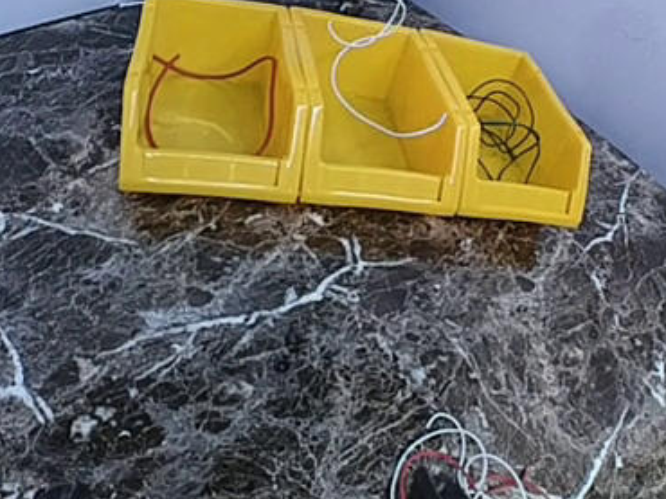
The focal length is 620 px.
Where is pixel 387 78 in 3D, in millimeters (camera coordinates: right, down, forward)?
(52, -154, 549)

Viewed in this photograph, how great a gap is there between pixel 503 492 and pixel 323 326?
0.152m

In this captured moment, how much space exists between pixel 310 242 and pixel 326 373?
104 mm

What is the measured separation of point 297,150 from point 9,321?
0.212m

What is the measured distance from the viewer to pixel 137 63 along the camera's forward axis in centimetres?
38.2

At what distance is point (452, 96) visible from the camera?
18.07 inches

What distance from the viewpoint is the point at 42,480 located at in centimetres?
27.2

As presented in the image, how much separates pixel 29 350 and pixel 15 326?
18 millimetres

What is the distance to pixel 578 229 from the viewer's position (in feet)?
1.739

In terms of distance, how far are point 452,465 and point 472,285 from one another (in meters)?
0.144

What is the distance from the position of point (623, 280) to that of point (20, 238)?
1.561ft

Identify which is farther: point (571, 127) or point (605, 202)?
point (605, 202)

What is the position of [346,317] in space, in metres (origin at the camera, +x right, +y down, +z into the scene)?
(0.009, 0.044, 0.397)

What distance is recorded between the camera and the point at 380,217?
46.7cm

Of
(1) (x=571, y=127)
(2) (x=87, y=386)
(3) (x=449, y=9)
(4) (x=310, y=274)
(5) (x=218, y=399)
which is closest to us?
(2) (x=87, y=386)

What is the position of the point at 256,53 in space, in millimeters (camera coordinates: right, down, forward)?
(-63, -167, 505)

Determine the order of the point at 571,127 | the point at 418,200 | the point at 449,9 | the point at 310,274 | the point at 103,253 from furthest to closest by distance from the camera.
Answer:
the point at 449,9 > the point at 571,127 > the point at 418,200 > the point at 310,274 > the point at 103,253

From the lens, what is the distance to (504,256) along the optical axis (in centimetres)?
47.6

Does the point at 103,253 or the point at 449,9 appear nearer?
the point at 103,253

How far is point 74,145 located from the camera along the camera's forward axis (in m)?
0.426

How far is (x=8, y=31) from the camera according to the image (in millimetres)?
524

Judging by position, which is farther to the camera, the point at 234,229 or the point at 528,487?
the point at 234,229

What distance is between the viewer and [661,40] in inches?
24.69
